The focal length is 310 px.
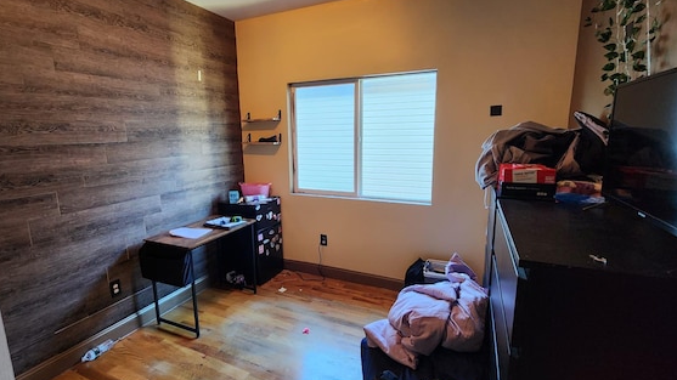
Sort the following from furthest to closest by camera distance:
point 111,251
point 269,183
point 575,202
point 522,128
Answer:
point 269,183 → point 111,251 → point 522,128 → point 575,202

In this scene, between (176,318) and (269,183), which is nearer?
(176,318)

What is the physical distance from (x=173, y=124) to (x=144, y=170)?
0.48 metres

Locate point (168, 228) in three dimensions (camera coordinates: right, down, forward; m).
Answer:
(-1.46, 0.33, 2.57)

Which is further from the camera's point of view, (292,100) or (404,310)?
(292,100)

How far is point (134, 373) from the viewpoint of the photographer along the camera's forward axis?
1901 mm

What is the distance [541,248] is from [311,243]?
2570mm

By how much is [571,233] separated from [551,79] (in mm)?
1837

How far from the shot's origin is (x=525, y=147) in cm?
161

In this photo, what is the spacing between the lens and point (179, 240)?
2.26 m

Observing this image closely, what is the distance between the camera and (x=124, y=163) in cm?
219

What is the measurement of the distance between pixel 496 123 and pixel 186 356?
281 cm

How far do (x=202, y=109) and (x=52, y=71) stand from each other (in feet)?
3.76

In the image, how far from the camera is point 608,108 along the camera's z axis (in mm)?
1743

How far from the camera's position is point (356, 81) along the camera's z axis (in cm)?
285

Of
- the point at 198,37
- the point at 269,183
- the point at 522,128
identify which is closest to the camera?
the point at 522,128

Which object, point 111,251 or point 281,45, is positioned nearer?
point 111,251

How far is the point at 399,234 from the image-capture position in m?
2.87

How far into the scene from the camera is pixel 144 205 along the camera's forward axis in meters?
2.36

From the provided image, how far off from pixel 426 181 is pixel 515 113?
0.84 meters

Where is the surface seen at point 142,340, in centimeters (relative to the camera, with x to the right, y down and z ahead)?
(-144, 111, 222)

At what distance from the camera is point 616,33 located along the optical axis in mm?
1679

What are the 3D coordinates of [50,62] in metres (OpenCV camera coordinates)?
(-1.74, -0.77, 1.76)
